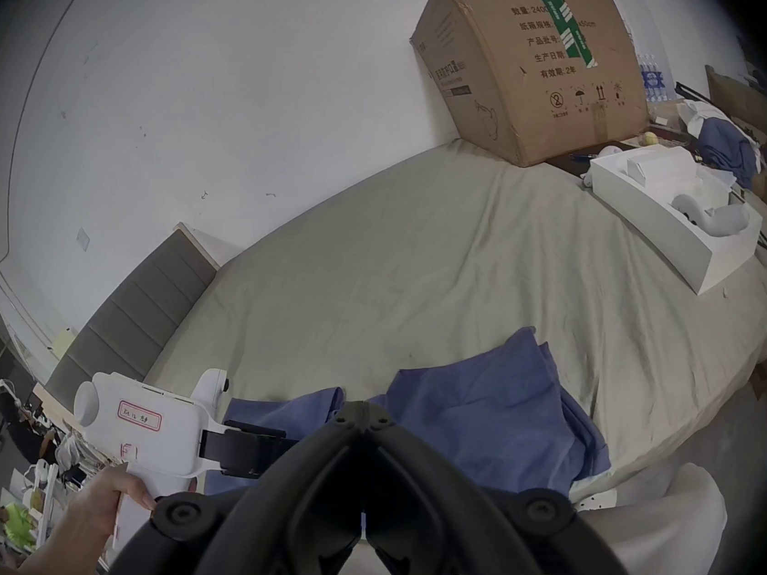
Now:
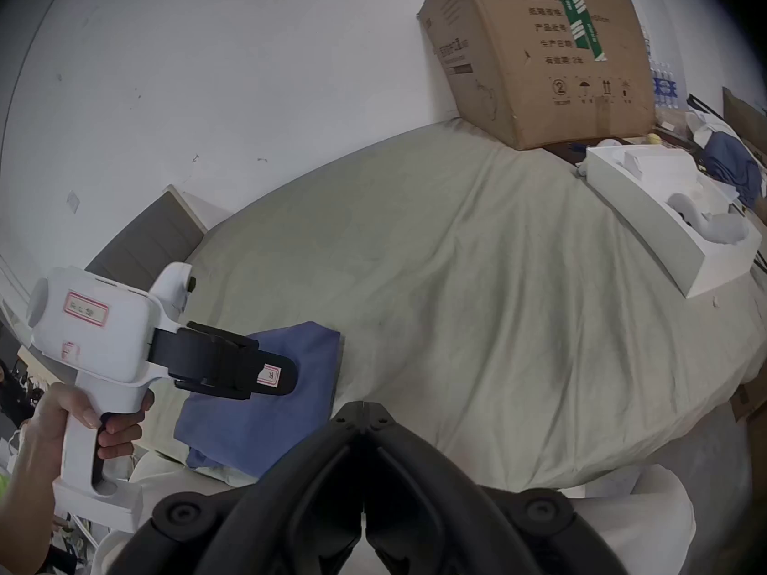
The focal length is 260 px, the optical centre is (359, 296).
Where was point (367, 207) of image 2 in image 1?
[382, 238]
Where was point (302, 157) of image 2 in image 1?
[309, 190]
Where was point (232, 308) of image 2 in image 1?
[256, 346]
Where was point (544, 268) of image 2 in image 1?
[563, 286]
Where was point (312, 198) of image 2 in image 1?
[324, 231]
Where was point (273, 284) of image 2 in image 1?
[296, 320]
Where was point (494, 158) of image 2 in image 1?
[500, 178]
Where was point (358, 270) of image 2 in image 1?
[382, 303]
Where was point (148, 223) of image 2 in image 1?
[160, 261]
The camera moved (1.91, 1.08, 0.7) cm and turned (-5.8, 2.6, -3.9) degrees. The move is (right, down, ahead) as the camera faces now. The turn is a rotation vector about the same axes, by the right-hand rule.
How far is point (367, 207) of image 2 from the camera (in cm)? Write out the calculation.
Match in image 1: (382, 238)
Lens distortion: small
Corrected for the turn = (382, 238) rotated by (5.8, -2.6, 3.9) degrees = (376, 211)
Disparity in x = 376 − 367 = 9 px, too small to triangulate
Estimated depth ≈ 54.5 cm
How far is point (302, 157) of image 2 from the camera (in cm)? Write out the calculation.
Match in image 1: (309, 190)
Lens distortion: too large to triangulate
Estimated depth ≈ 110.6 cm
